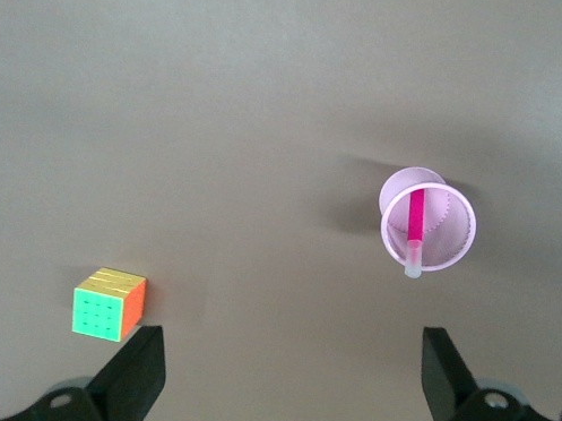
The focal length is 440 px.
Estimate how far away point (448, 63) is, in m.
0.477
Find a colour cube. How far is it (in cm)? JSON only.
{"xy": [110, 298], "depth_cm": 51.2}
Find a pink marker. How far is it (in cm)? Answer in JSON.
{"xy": [414, 252], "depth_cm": 43.0}
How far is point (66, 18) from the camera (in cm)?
49.3
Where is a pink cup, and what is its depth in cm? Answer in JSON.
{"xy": [449, 218], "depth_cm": 49.6}
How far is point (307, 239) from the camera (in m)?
0.539
